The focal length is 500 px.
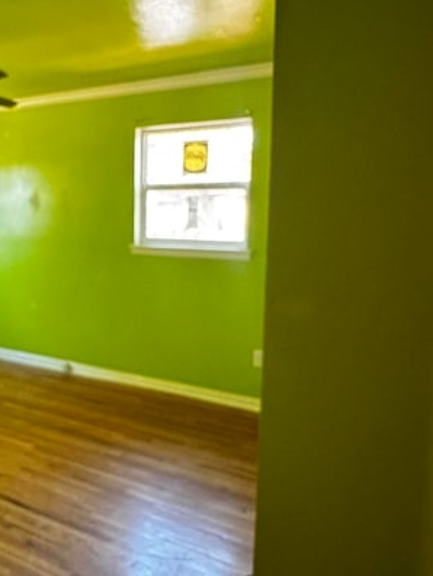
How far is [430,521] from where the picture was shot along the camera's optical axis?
1266 mm

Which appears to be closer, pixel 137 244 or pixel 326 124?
pixel 326 124

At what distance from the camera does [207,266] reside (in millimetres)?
3943

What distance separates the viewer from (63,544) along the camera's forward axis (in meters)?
2.10

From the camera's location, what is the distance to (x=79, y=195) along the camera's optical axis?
4.24m

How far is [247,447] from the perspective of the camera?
3277 mm

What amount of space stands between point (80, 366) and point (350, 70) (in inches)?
150

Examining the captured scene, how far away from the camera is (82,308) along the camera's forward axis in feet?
14.4

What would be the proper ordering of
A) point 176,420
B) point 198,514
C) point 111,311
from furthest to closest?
point 111,311 → point 176,420 → point 198,514

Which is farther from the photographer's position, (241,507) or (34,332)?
(34,332)

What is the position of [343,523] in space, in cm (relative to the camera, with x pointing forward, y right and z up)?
(134, 29, -57)

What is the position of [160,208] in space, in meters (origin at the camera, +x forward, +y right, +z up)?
(4.09, -0.49, 0.66)

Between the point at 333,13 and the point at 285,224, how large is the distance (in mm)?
493

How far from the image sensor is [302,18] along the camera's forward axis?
124cm

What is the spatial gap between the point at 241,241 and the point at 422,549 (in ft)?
9.16

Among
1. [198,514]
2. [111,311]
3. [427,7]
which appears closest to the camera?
[427,7]

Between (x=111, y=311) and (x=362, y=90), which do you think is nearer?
(x=362, y=90)

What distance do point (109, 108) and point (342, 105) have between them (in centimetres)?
325

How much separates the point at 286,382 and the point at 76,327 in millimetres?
3413

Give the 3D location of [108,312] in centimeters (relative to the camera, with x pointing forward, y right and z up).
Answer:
(431, -98, -21)

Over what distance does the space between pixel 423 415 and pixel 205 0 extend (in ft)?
7.52

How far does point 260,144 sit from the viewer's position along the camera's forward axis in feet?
12.2

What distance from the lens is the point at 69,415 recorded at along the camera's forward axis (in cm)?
354
